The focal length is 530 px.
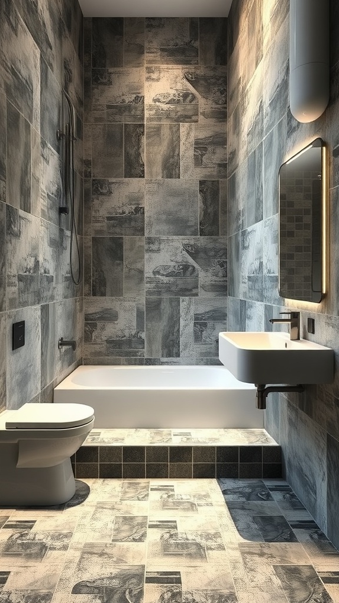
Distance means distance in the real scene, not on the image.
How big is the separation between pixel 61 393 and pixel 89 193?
1.80 metres

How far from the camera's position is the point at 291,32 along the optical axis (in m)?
2.31

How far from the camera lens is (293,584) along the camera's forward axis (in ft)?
6.28

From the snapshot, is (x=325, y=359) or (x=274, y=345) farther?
(x=274, y=345)

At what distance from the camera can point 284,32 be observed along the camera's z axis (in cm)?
280

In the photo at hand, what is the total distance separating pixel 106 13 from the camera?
4.39 meters

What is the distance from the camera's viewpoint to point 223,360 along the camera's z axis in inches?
109

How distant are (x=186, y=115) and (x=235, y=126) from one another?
0.54 meters

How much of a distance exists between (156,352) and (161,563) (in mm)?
2493

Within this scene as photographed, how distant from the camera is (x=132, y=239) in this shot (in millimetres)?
4464

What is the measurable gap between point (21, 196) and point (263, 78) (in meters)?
1.63

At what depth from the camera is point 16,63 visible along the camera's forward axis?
272 cm

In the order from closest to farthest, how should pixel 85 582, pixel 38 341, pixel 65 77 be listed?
pixel 85 582
pixel 38 341
pixel 65 77

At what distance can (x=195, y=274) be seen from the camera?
14.8ft

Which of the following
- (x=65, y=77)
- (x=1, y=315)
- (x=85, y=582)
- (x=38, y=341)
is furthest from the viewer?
(x=65, y=77)

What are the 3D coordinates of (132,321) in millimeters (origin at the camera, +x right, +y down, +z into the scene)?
(-307, 164, 4476)

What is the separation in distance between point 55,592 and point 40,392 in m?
1.46

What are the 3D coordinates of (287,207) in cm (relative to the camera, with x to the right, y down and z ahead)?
(61, -48, 274)

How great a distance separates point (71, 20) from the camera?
3.99 meters

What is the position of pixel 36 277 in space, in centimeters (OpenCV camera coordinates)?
(-77, -14, 310)

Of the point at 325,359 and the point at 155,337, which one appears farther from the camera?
the point at 155,337

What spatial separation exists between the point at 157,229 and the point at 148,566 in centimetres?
291

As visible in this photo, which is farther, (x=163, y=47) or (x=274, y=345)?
(x=163, y=47)
